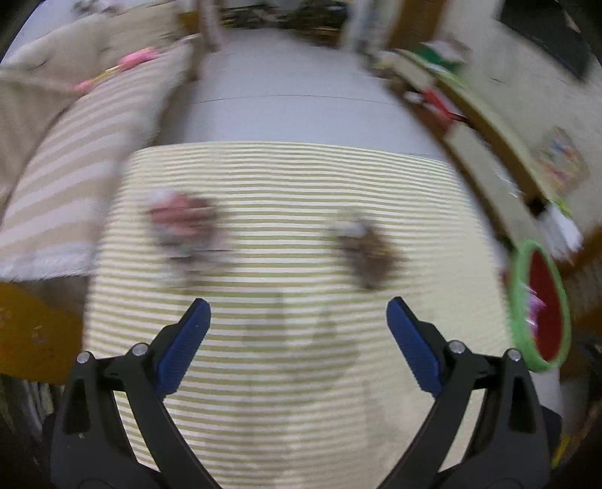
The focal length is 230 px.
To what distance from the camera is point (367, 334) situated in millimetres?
212

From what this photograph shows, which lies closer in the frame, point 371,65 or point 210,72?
point 210,72

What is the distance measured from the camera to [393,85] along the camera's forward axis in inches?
59.27

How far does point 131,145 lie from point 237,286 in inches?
19.25

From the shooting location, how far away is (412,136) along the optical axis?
4.066ft

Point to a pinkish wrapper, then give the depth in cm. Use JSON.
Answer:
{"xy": [182, 229], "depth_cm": 17.9}

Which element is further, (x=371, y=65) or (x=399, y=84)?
(x=371, y=65)

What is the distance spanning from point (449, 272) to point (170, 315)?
0.335 meters

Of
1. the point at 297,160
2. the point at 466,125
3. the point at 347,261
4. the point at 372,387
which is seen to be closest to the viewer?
the point at 372,387

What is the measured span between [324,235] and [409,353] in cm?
18.9

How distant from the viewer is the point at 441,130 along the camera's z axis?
117.8 centimetres

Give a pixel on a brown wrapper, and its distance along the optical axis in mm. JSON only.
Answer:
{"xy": [367, 252], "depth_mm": 240}

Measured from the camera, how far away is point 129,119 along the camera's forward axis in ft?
1.478

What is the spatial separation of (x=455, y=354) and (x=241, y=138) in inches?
44.22

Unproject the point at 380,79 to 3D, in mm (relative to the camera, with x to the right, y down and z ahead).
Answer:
(763, -1477, 1727)

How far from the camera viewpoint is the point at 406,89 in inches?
54.81

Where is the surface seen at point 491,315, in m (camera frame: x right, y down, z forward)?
(0.276, 0.113, 0.233)

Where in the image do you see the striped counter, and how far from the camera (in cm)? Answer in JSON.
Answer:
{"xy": [301, 376], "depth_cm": 18.6}

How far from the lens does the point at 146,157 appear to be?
0.978 feet

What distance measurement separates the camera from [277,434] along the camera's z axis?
0.153m
